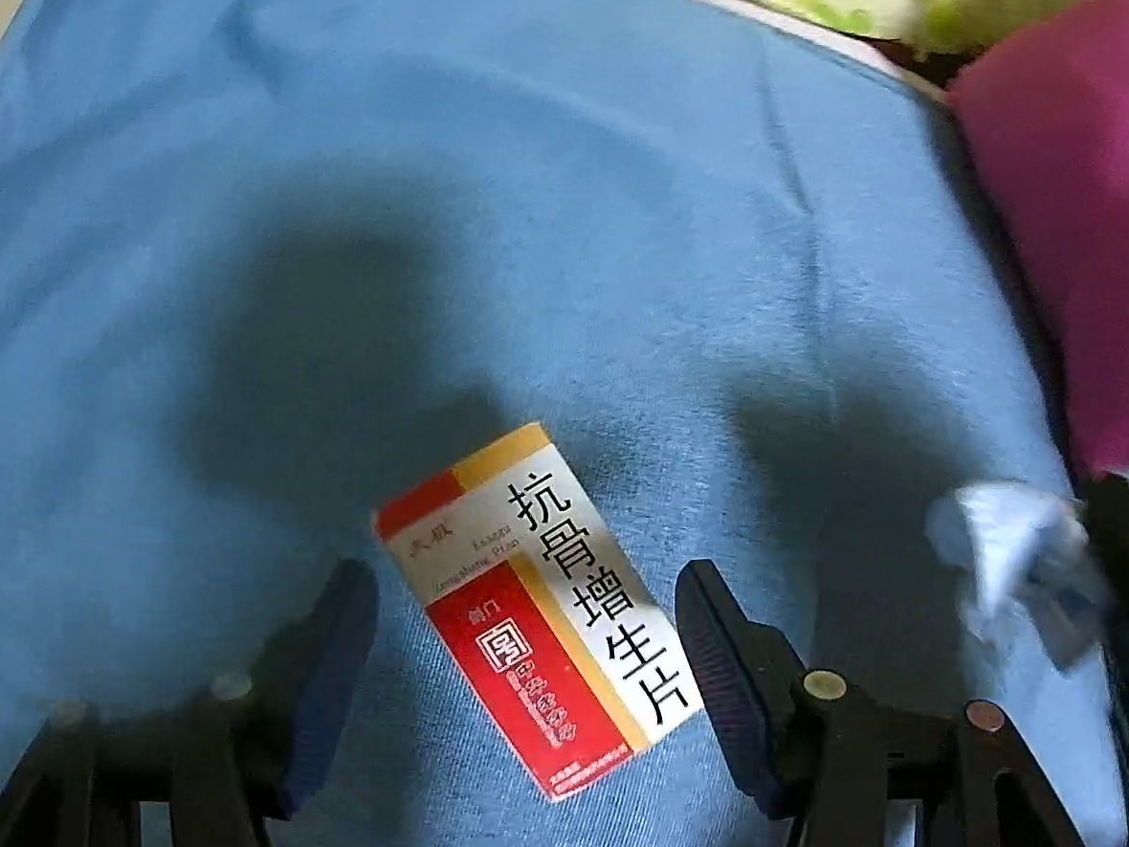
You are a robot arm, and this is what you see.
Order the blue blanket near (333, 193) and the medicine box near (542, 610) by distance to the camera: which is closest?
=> medicine box
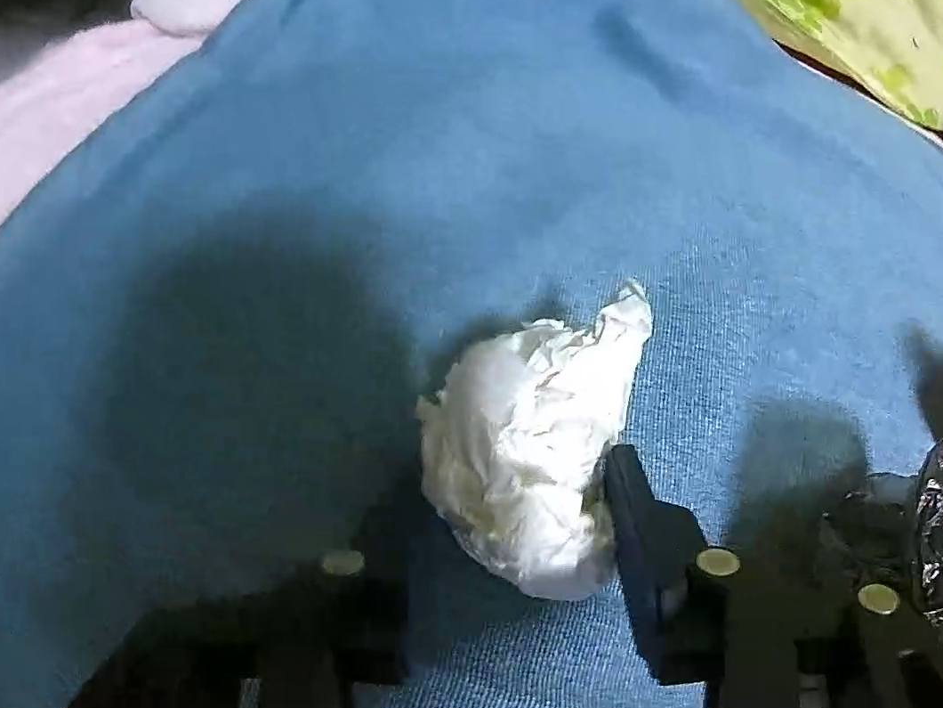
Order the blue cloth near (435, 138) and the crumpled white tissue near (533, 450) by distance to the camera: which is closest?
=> crumpled white tissue
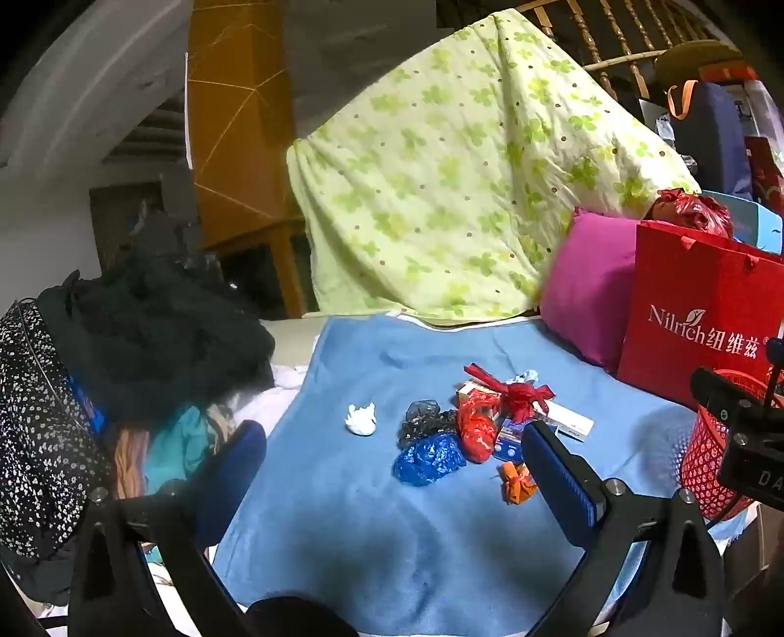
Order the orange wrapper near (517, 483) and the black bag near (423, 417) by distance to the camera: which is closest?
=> orange wrapper
